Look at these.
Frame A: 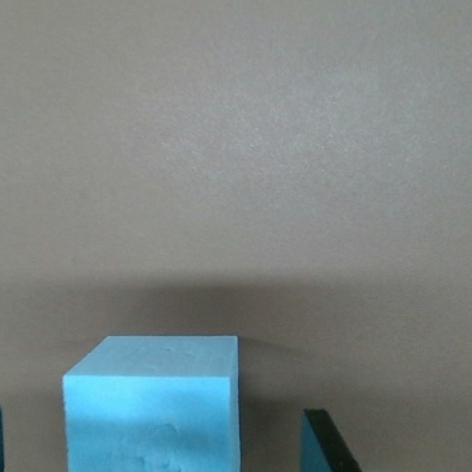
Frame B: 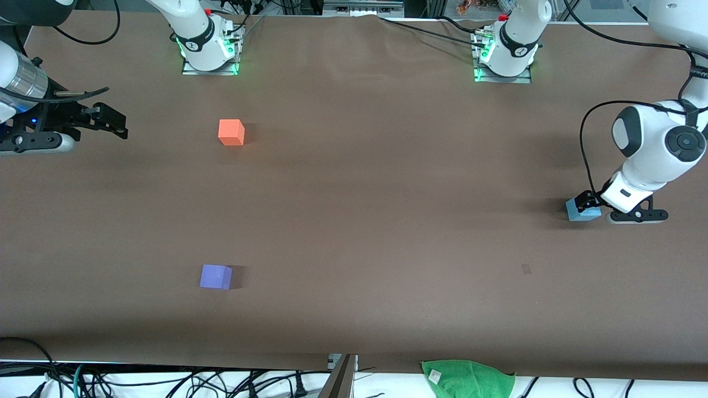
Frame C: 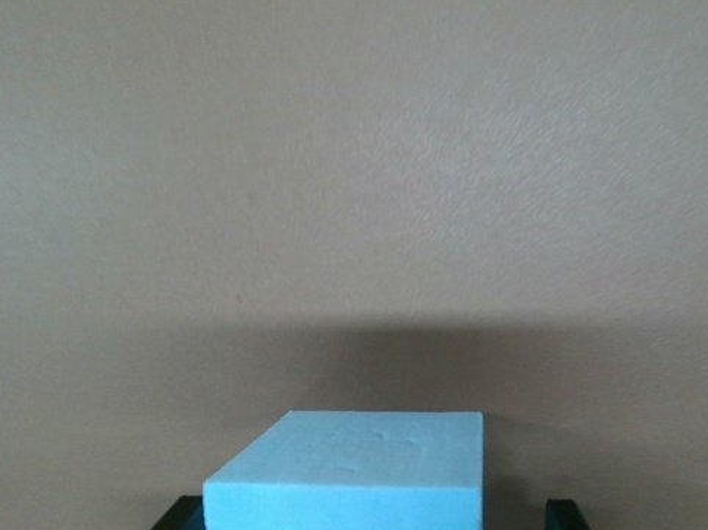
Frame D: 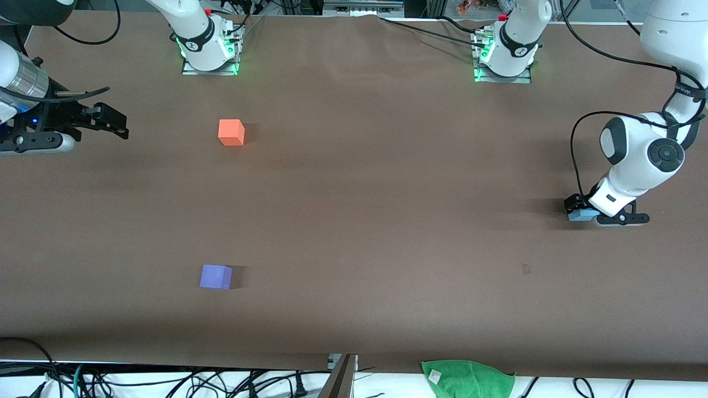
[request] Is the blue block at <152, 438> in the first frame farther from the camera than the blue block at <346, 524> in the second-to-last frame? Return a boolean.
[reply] True
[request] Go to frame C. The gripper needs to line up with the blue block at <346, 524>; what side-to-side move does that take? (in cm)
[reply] left: 0.4
